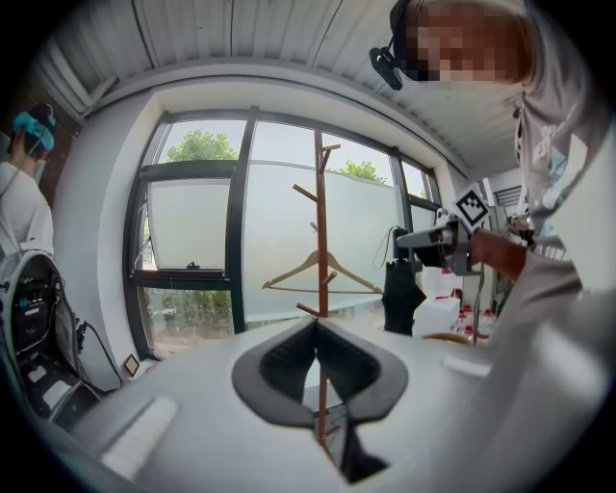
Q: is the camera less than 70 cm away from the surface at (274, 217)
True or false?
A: false
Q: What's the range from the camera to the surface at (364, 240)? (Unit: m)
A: 1.302 m
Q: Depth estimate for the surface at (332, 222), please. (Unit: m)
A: 1.219 m
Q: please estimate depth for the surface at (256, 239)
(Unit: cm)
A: 103.8 cm
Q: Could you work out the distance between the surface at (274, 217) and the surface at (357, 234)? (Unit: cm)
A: 74.0 cm
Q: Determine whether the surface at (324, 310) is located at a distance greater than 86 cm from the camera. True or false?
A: false
